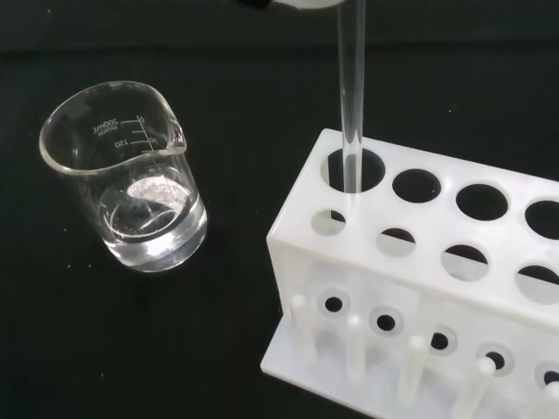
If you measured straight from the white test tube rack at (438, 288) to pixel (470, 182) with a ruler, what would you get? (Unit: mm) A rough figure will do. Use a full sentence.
The distance separating the white test tube rack at (438, 288) and pixel (470, 182) is roughly 56 millimeters.

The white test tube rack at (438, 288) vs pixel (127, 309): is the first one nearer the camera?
Yep

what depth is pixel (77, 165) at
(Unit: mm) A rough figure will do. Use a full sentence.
The estimated depth of pixel (77, 165) from the camera is 297 millimeters.

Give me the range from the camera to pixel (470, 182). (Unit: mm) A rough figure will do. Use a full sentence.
By my estimate, pixel (470, 182) is 239 millimeters from the camera.

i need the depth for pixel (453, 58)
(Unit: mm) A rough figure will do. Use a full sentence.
The image puts pixel (453, 58) at a depth of 422 millimeters.

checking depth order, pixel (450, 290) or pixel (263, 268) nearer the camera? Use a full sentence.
Of pixel (450, 290) and pixel (263, 268), the one in front from the camera's view is pixel (450, 290).

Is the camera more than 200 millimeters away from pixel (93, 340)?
Yep

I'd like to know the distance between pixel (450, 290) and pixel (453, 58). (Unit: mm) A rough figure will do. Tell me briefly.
Straight-line distance, pixel (450, 290) to pixel (453, 58): 271 millimeters.

